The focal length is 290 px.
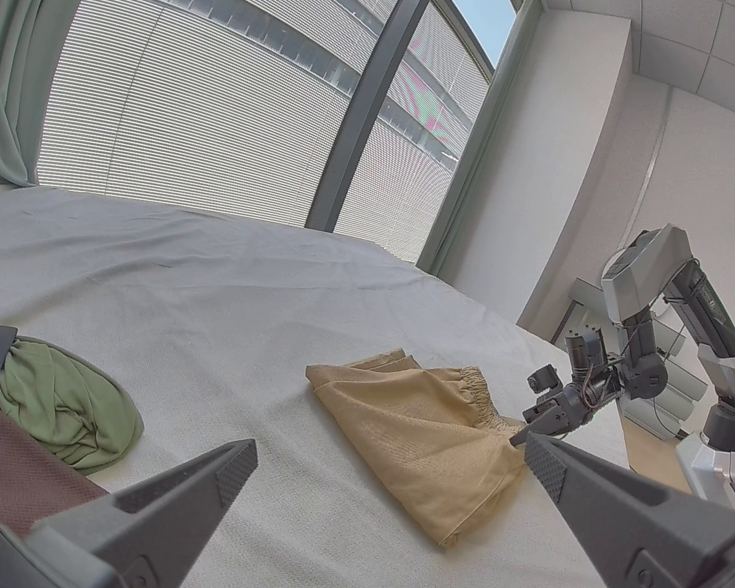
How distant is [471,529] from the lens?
0.222 m

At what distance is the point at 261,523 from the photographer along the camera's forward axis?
176 millimetres

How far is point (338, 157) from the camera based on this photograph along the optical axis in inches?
56.63

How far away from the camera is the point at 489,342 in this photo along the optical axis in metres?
0.760

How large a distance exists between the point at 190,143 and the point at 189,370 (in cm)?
106.4

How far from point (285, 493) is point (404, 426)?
0.133 meters

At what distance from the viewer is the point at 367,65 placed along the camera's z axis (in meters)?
1.304

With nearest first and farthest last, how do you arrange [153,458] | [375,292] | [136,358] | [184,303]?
[153,458], [136,358], [184,303], [375,292]

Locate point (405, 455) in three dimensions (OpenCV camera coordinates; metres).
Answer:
(0.035, 0.156, 0.254)

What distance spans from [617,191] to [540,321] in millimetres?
1400

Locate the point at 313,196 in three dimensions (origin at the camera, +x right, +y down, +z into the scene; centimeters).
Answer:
(-30.1, -53.4, 152.5)

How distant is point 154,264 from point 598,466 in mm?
620

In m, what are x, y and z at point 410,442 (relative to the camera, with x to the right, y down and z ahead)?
(0.042, 0.150, 0.269)

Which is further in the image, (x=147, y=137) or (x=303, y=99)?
(x=303, y=99)

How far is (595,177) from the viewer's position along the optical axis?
187.5 centimetres

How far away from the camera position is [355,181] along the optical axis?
153.3 cm

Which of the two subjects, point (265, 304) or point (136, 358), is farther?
point (265, 304)

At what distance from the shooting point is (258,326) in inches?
16.80

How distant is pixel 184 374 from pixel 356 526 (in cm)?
23.2

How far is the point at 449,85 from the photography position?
165.3cm

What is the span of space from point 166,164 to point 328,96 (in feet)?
2.723

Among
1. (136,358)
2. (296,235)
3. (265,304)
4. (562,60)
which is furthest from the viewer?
(562,60)
